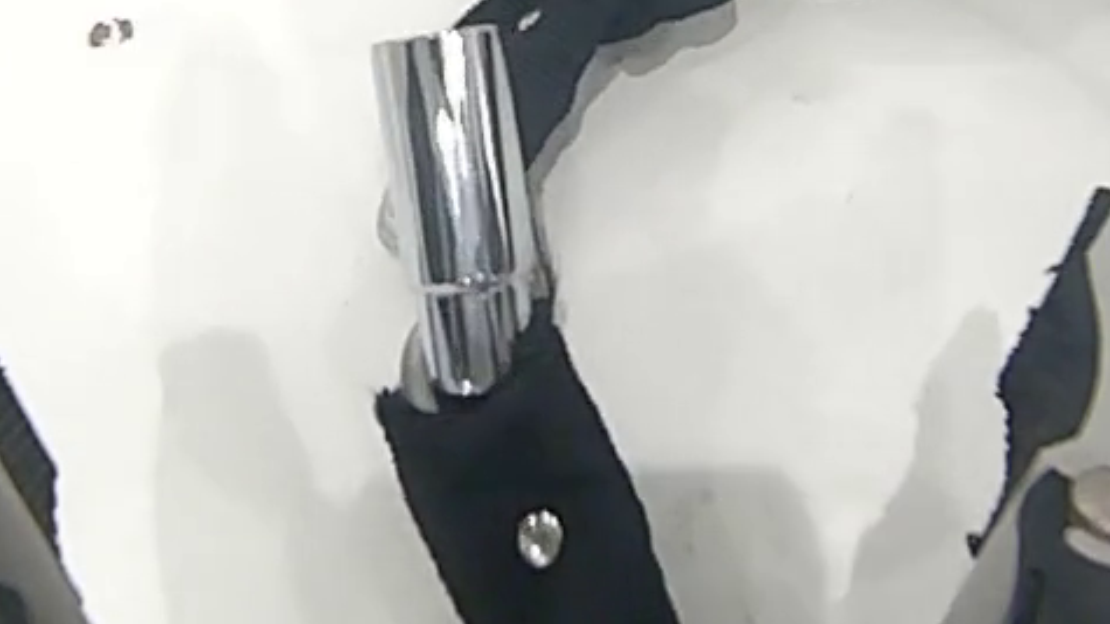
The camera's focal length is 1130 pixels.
### How wide should I open the fingers to get around the chrome cylinder at x=461, y=202? Answer in centimetres. No need to be exact. Reply in plain English.
About 2 cm across.

### Work out how far the chrome cylinder at x=461, y=202 is from the camera's viewpoint. Answer in centimetres. No need to be exact. Reply in plain English.
Close to 15 cm.

### real length of the chrome cylinder at x=461, y=202? Answer in centimetres. No need to be exact. Reply in plain English.
It's about 5 cm long.

